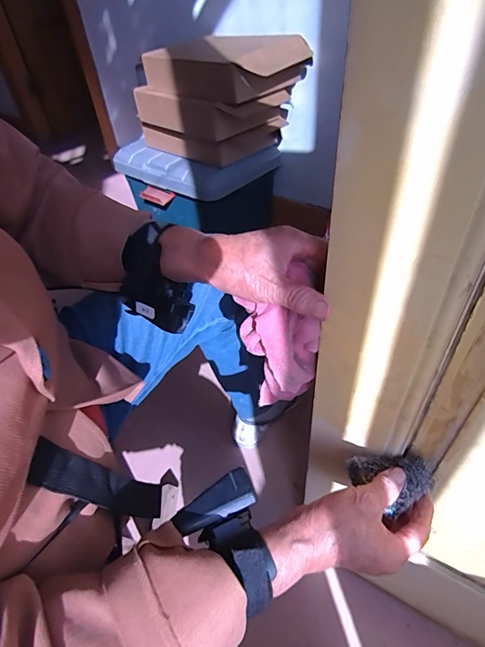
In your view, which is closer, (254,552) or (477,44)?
(477,44)

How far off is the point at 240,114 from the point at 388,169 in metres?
0.881

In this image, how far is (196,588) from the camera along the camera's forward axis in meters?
0.237

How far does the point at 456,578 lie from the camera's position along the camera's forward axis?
462 mm

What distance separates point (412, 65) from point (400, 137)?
0.030 meters

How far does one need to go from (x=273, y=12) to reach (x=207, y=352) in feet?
3.342

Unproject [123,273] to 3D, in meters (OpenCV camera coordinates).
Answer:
(-0.104, -0.044, 0.335)

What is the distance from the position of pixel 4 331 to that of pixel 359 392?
26.6 centimetres

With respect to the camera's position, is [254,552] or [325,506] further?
[325,506]

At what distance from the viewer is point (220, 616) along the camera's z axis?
230mm

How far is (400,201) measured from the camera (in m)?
0.208

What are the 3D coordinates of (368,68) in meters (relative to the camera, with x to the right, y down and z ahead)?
(0.060, -0.122, 0.181)

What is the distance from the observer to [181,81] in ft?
3.368

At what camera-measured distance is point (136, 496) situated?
36.2 centimetres

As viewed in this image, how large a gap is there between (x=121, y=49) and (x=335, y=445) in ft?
5.856

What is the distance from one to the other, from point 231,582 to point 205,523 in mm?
61

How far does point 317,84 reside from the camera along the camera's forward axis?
3.658 feet

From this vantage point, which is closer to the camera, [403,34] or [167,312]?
[403,34]

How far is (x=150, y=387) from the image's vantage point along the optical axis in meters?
0.508

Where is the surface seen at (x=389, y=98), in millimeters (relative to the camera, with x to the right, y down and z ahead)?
(72, -109, 184)

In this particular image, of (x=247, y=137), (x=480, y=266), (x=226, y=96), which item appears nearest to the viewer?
(x=480, y=266)

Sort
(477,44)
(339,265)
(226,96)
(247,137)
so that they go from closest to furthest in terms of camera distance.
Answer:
(477,44)
(339,265)
(226,96)
(247,137)

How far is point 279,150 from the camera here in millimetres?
1278
